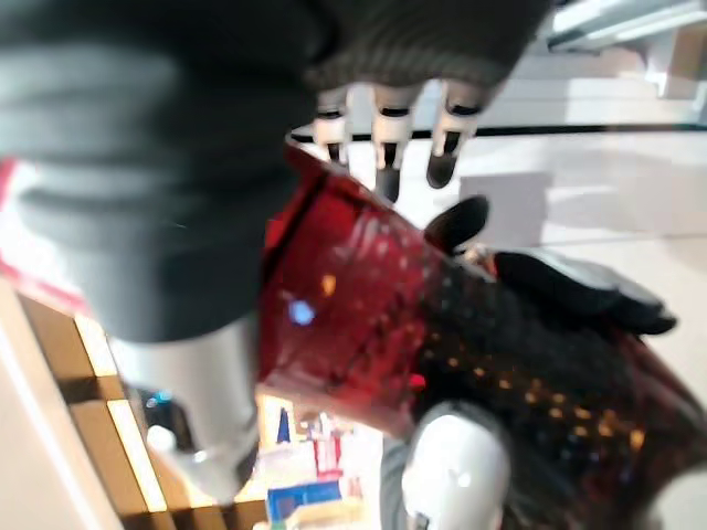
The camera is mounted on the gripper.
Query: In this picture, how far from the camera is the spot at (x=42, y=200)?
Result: approx. 5.2cm
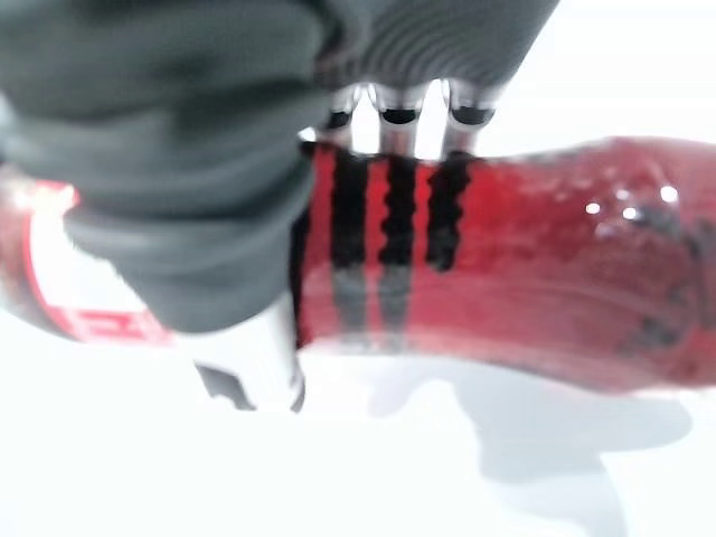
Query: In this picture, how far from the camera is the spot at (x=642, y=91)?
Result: approx. 16.5cm
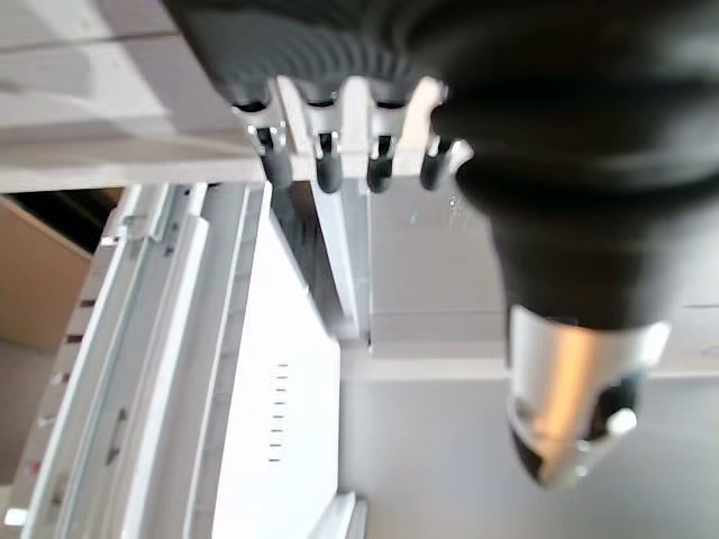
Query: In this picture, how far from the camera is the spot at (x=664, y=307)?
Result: approx. 6.5cm
